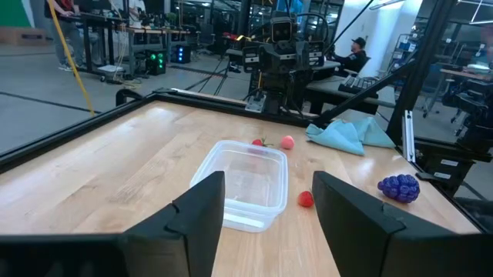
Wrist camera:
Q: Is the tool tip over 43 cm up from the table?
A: No
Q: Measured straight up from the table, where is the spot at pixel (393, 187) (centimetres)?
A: 2.3 cm
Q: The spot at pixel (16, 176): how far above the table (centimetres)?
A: 0.0 cm
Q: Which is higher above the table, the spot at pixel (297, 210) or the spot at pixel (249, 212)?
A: The spot at pixel (249, 212)
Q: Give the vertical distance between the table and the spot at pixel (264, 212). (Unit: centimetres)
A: 4.7 cm
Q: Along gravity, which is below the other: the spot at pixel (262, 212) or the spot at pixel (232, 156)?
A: The spot at pixel (232, 156)
